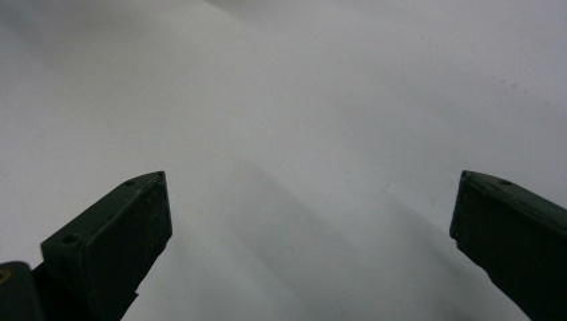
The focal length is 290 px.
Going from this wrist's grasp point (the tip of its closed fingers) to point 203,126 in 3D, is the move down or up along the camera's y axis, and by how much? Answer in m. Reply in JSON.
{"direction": "up", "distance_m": 0.024}

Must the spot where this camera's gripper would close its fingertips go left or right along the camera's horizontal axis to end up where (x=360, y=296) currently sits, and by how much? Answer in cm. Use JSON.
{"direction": "right", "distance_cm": 2.0}

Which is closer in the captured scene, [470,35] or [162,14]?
[470,35]

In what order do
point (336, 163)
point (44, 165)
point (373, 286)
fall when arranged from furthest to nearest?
point (44, 165)
point (336, 163)
point (373, 286)

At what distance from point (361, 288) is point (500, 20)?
16.2cm

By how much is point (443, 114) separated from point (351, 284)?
0.089 metres

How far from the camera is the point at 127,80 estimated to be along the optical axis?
0.571 feet

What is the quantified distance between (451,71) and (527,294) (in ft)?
0.377

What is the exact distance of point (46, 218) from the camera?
0.451ft

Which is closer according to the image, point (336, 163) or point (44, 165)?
point (336, 163)

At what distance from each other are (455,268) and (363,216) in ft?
0.123

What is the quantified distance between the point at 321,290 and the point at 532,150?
0.107m

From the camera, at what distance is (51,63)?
191mm

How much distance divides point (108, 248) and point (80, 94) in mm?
153

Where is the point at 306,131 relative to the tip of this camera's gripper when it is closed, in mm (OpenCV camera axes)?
(3, -20, 29)

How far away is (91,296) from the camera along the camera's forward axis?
0.187 ft

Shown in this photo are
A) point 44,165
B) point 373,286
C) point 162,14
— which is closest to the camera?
point 373,286

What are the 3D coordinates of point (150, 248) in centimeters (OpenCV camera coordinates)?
(-3.6, 2.4, 7.9)

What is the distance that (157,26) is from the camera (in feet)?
0.639

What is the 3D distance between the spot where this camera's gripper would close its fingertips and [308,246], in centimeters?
2.9

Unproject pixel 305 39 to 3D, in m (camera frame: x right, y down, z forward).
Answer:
(0.013, -0.071, 0.171)

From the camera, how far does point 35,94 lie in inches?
7.07

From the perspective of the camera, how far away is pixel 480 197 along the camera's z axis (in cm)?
7.4

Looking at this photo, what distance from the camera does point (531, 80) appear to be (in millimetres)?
138

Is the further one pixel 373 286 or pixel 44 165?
pixel 44 165

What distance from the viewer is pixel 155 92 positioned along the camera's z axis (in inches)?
6.55

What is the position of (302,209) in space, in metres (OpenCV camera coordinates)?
(0.008, 0.021, 0.124)
